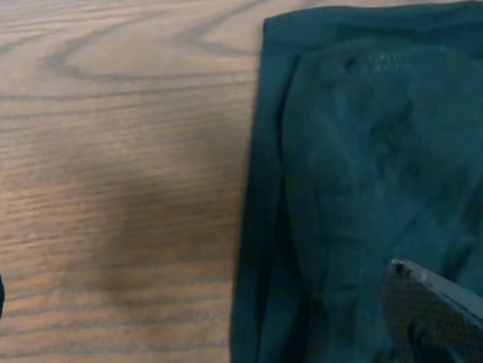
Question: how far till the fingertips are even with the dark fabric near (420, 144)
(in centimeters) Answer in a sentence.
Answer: Measured along the approach axis, the fingertips are short of the dark fabric near (420, 144) by 16.5 centimeters.

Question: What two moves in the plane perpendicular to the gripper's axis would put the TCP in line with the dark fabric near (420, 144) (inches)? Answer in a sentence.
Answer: Aligning the claw with the dark fabric near (420, 144) in the gripper frame takes 5.9 inches right and 1.8 inches down.

